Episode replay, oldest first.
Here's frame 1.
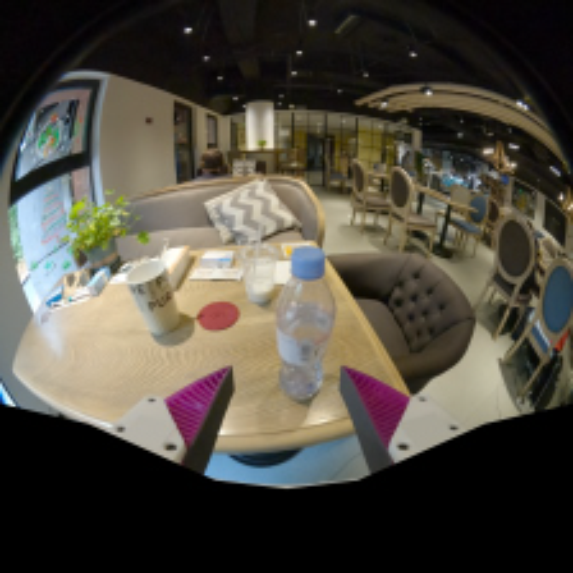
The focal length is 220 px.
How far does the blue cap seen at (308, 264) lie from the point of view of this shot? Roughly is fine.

0.2 meters

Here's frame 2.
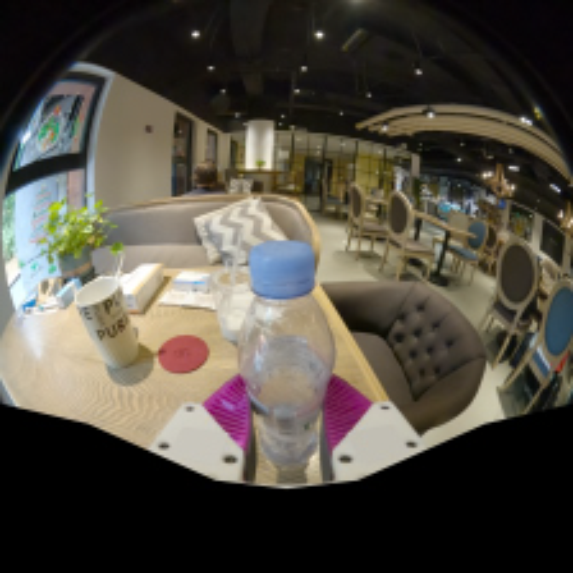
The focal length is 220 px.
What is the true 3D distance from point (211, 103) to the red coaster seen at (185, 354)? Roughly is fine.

5.4 meters

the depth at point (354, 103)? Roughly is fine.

3.4 meters

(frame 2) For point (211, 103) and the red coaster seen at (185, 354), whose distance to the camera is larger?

point (211, 103)

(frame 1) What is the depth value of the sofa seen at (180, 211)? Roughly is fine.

1.5 meters

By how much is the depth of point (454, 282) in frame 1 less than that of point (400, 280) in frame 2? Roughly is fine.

1.7 meters

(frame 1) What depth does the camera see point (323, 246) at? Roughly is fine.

2.5 meters

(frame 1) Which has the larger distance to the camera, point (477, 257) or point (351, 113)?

point (351, 113)

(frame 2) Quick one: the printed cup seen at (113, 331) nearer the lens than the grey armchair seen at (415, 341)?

yes

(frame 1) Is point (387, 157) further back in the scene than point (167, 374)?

yes

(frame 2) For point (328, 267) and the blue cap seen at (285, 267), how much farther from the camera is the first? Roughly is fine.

2.5 meters

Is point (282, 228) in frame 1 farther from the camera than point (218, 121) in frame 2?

no

